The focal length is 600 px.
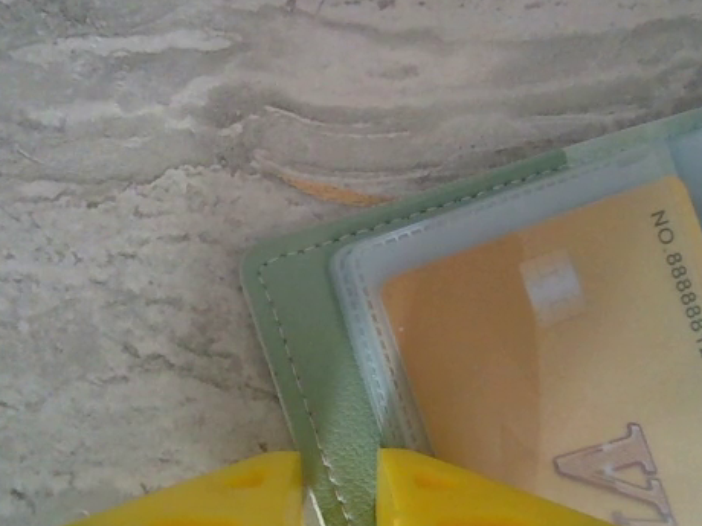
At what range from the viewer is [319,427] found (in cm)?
9.3

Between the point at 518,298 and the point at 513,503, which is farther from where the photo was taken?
the point at 518,298

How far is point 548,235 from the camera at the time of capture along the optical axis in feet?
0.31

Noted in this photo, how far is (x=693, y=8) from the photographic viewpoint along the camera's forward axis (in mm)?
117

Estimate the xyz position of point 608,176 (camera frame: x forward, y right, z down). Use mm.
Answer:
(98, 41, -14)

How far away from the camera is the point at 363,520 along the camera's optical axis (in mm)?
93

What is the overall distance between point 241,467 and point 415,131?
0.06m

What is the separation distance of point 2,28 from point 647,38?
0.11 meters

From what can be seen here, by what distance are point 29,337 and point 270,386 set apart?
1.45 inches

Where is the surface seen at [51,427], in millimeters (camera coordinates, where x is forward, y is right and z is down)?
(87, -44, 24)

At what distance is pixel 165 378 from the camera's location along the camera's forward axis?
0.298 ft

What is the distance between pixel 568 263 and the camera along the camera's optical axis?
0.09 metres

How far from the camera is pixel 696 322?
9.7cm

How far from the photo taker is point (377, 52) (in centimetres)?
10.2

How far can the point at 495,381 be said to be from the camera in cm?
9.2

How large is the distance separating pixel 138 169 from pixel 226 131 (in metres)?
0.01

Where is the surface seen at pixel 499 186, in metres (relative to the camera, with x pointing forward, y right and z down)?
(0.103, 0.025, -0.013)

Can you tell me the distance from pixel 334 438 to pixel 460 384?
0.02m

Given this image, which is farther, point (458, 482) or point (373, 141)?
point (373, 141)

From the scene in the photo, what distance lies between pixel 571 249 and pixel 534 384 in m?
0.02

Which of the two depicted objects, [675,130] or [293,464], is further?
[675,130]
